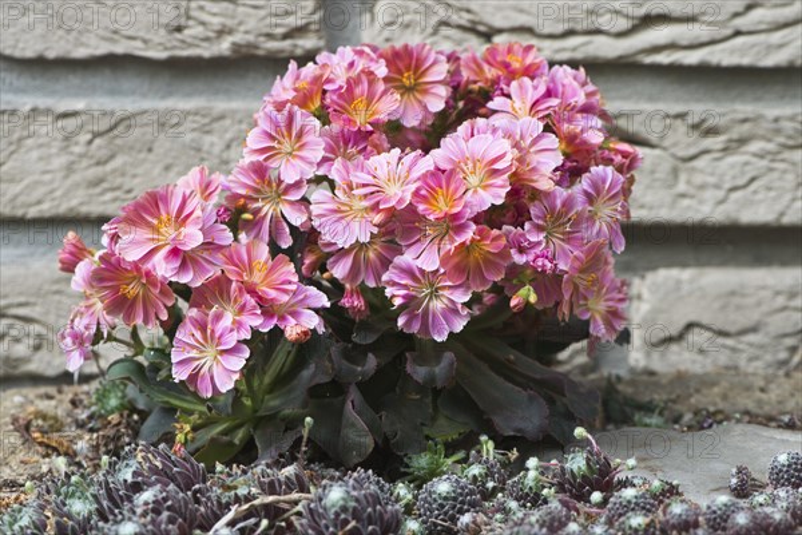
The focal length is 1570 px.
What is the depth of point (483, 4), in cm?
76.3
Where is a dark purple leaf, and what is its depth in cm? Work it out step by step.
Location: (432, 368)
Edge pixels: (407, 364), (455, 371)
Apparent size = sqrt((455 - 407)^2 + (371 - 364)^2) = 49 px
Real size: about 1.9 cm
Distance = focal length * real size / apparent size = 1570 * 1.9 / 49 = 60.9 cm
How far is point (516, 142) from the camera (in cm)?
62.0
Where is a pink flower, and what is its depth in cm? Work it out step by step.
Location: (161, 229)
Edge pixels: (126, 258), (198, 198)
Apparent size = sqrt((198 - 126)^2 + (258 - 198)^2) = 94 px
Real size: about 3.7 cm
Distance = focal length * real size / apparent size = 1570 * 3.7 / 94 = 61.8 cm
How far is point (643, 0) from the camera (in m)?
0.77
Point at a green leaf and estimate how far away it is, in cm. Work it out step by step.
Location: (153, 387)
Edge pixels: (111, 364), (205, 412)
Apparent size = sqrt((205 - 111)^2 + (412 - 364)^2) = 106 px
Real size: about 4.3 cm
Distance = focal length * real size / apparent size = 1570 * 4.3 / 106 = 63.7 cm
